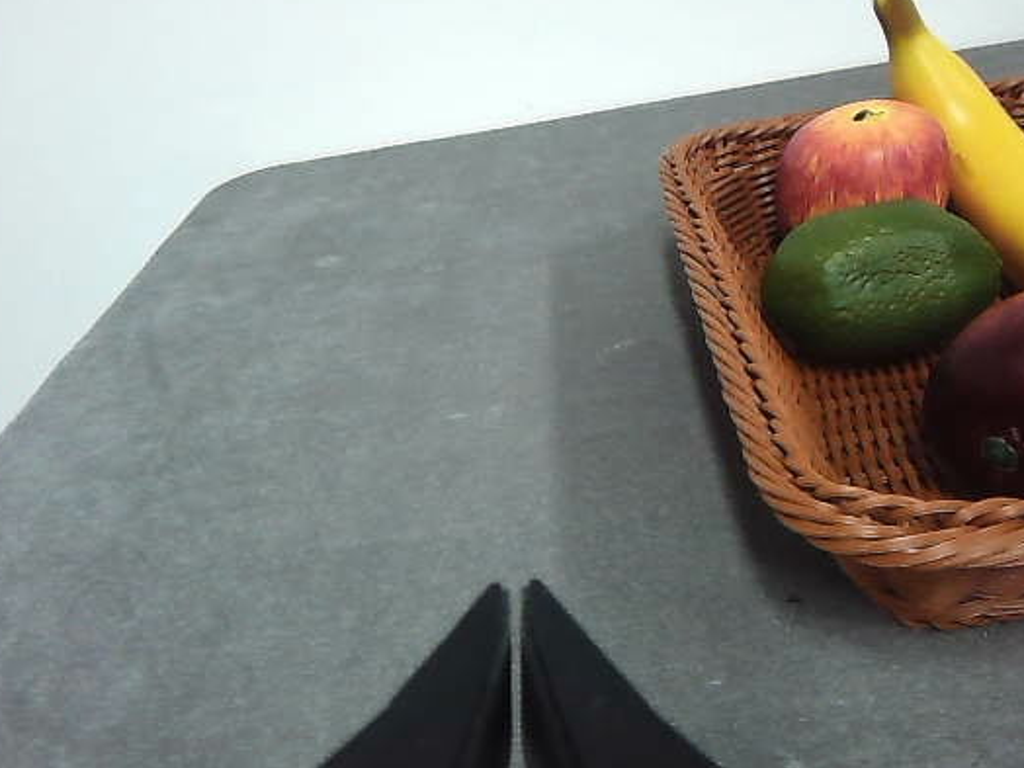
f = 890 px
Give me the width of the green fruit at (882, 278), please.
5.6 centimeters
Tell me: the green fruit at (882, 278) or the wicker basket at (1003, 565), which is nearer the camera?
the wicker basket
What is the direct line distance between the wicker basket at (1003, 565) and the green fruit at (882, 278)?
13.9 centimeters
